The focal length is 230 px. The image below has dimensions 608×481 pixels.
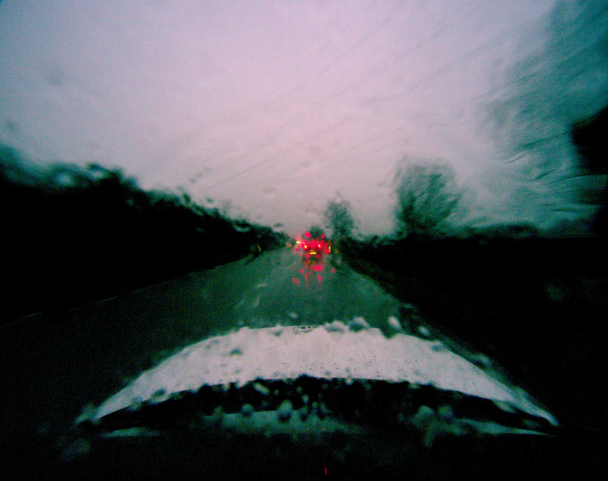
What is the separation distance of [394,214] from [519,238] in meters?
9.98

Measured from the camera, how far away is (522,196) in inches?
320

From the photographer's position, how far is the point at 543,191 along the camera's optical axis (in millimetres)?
7261

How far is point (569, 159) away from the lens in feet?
18.7

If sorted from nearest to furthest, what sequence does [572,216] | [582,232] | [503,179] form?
[582,232], [572,216], [503,179]

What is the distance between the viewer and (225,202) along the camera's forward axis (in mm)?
29333

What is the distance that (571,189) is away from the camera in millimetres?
6753

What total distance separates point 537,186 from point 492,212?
227 cm

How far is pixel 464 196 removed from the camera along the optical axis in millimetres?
14781

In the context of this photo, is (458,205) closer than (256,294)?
No

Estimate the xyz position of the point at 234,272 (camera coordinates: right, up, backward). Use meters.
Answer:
(-3.73, -1.67, -11.53)

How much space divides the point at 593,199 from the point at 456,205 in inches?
294

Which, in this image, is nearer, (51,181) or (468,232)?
(468,232)

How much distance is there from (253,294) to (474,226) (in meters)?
11.7

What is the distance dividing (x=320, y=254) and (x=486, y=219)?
11.6m

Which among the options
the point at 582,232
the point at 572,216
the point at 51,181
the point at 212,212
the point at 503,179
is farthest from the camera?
the point at 212,212

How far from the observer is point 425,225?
13.8m

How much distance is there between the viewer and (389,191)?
17580 millimetres

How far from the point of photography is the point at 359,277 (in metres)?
9.39

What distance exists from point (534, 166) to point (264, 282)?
31.8 ft

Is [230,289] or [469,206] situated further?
[469,206]

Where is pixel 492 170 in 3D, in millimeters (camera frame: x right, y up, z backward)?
(6965, 2557, -8598)

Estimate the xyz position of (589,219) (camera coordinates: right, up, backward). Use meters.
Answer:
(7.06, 0.49, -5.72)
